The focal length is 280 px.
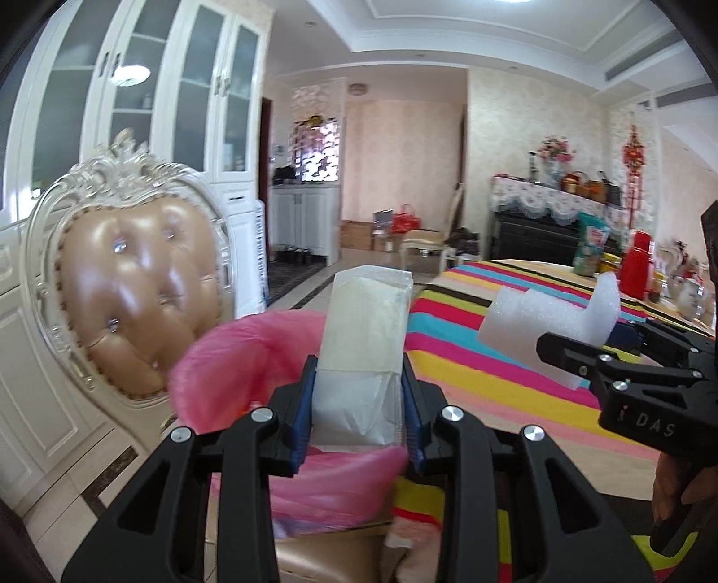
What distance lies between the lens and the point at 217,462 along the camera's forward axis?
0.061 metres

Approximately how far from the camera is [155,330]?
1.356 ft

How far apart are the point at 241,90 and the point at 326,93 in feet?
6.626

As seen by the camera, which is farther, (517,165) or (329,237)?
(329,237)

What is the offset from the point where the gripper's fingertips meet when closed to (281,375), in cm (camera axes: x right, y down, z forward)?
(-10.9, 8.1, 24.3)

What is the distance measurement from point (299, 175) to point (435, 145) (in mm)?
2032

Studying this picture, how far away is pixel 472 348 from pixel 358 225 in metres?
3.933

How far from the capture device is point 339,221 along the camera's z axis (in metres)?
3.481

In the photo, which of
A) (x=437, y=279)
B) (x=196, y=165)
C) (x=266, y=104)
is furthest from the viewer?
(x=266, y=104)

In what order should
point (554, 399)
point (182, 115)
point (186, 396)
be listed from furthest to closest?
point (182, 115)
point (554, 399)
point (186, 396)

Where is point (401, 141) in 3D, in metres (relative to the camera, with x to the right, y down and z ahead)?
(0.661, -2.327, 3.724)

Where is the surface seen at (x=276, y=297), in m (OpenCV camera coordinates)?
(-0.722, 0.020, 2.391)

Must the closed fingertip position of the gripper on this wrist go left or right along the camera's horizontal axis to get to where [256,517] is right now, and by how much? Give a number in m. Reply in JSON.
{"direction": "left", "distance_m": 0.021}

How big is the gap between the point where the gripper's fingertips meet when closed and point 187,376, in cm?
20.7

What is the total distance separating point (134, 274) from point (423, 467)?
51.8cm

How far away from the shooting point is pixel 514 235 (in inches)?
84.74

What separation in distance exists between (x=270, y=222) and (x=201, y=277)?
120.28 inches

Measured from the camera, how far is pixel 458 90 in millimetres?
2714

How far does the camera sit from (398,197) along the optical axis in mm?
4053

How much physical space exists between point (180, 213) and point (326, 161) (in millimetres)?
3107

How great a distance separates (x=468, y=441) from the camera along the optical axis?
62mm

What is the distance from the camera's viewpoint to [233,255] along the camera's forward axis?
691mm

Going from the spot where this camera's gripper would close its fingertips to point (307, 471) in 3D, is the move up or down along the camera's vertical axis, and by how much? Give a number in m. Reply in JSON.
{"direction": "down", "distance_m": 0.085}

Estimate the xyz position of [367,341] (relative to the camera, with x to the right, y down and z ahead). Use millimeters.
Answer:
(4, 20, 115)

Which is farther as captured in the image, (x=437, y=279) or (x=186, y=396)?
(x=437, y=279)

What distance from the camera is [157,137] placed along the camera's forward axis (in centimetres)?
89.3

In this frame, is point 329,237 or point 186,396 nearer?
point 186,396
